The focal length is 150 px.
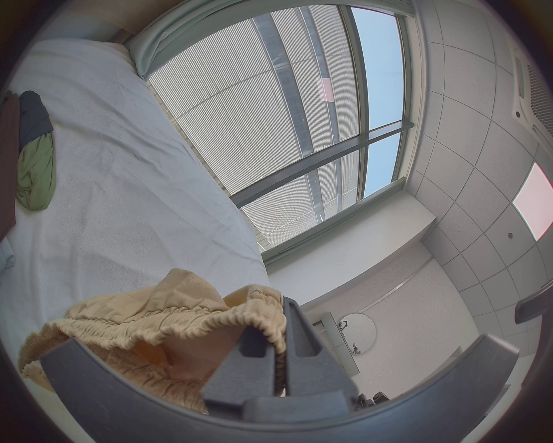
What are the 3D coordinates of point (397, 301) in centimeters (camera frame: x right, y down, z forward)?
(203.5, 132.2, 187.0)

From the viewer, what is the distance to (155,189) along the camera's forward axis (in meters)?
0.432

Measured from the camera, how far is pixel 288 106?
104.9cm

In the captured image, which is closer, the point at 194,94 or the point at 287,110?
the point at 194,94

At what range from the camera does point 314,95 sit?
3.367 feet

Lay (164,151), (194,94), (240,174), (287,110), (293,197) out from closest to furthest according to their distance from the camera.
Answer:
(164,151) → (194,94) → (287,110) → (240,174) → (293,197)

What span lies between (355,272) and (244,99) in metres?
2.216

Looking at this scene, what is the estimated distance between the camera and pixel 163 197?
46.2cm

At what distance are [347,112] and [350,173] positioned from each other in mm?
777

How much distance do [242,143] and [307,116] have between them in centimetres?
63.6

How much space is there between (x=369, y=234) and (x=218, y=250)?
6.849ft

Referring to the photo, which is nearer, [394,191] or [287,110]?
[287,110]

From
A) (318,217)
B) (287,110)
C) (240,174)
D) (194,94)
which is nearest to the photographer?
(194,94)

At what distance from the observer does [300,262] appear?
2.088m

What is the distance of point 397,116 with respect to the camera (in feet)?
4.607

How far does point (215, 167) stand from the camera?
3.997ft

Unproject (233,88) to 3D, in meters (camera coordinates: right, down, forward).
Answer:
(-0.302, -0.945, 0.814)

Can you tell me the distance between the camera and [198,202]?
72.0 centimetres

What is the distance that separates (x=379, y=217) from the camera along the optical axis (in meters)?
2.059

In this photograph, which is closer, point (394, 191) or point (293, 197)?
point (293, 197)

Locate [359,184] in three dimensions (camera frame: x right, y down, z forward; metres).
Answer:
(1.220, -0.547, 1.966)

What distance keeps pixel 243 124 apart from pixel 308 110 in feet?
1.942

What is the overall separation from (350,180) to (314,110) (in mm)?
1070
